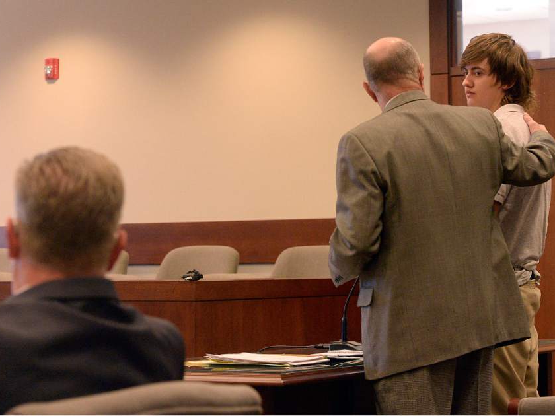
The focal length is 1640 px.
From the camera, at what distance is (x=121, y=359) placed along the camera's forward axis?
2.15 m

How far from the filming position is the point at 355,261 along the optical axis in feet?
13.9

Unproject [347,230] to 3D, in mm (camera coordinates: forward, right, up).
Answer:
(4172, 179, -58)

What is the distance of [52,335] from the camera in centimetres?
202

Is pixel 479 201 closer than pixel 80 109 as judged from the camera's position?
Yes

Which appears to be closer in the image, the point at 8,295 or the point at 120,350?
the point at 120,350

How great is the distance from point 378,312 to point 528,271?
77 cm

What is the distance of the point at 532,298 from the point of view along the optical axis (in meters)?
4.80

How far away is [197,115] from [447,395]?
361 inches

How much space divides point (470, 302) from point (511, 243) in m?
0.70

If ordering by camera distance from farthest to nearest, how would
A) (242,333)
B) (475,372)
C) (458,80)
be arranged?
(458,80) → (242,333) → (475,372)

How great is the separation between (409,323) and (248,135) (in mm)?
8771

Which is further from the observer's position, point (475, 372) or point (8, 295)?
point (8, 295)

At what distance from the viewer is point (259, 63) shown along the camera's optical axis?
42.2ft

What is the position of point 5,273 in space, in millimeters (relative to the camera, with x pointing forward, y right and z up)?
(10360, -1716, -411)

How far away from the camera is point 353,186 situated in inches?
165

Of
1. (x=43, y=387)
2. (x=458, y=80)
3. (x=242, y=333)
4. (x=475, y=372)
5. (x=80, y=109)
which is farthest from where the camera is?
(x=80, y=109)

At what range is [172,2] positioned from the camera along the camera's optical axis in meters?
13.3

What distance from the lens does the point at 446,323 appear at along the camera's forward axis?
413 centimetres

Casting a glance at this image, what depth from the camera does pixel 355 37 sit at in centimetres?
1232

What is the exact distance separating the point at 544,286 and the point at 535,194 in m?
5.64

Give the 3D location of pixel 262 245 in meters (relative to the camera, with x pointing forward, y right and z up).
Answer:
(12.41, -0.11, -0.29)

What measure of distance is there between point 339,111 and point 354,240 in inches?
326
